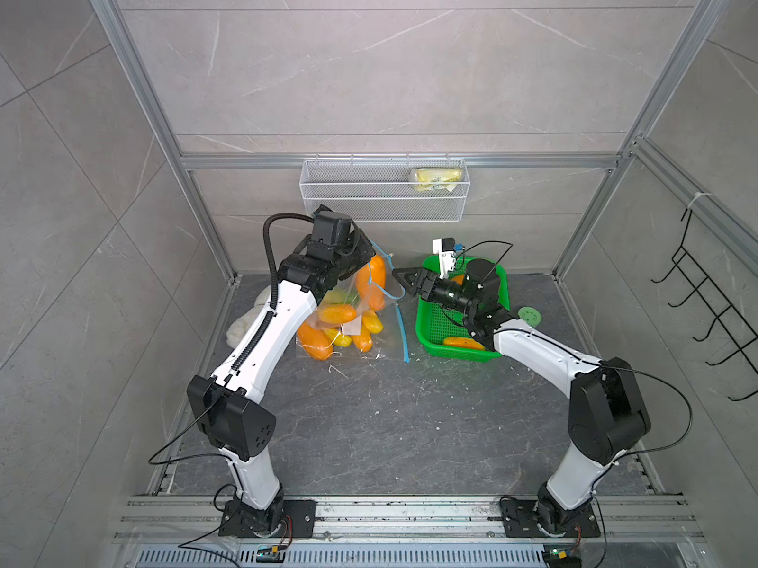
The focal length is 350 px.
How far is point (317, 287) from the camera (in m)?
0.548
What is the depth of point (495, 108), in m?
0.843
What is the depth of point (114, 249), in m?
0.735
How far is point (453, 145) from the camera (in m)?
0.917
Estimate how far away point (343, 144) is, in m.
0.915
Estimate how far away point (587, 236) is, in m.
1.117
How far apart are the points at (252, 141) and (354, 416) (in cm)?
77.4
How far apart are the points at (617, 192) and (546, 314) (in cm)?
40.5
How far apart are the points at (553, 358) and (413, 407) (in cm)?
45.7
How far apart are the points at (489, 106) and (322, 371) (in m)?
0.811
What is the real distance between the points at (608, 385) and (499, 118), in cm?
66.9
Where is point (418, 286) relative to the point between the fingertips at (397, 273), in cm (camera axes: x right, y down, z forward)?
3.8, 3.2, -8.3
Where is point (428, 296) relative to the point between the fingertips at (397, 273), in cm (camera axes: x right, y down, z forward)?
6.1, 5.3, -7.2
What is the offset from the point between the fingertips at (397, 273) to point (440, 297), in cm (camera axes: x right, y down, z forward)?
8.8, 5.6, -6.2
